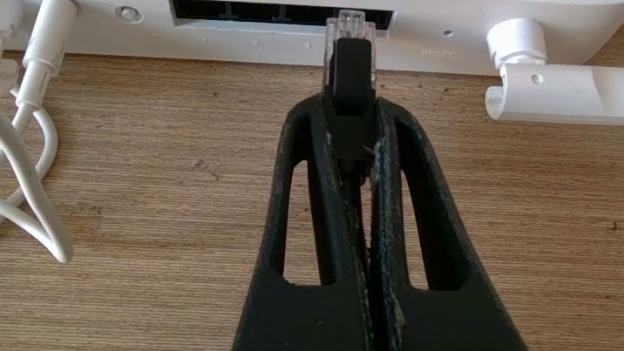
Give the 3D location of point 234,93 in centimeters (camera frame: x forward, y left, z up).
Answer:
(17.2, 2.4, 2.6)

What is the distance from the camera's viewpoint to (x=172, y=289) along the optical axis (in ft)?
0.480

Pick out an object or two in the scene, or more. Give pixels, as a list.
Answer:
- ethernet cable (349, 72)

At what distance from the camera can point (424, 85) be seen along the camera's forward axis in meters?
0.178

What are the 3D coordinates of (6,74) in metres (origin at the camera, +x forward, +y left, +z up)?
(0.150, 0.085, 0.028)

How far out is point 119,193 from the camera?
0.157 metres

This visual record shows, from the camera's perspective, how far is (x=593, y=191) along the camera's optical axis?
6.35 inches

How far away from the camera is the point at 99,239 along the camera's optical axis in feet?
0.497

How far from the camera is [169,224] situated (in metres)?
0.153

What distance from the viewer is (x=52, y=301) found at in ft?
0.472

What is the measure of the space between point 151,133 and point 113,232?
3.1cm

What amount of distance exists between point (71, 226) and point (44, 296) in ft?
0.065

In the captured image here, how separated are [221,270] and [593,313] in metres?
0.096

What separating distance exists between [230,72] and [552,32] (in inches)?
3.84

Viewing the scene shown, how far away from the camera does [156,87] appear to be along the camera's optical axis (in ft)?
0.563
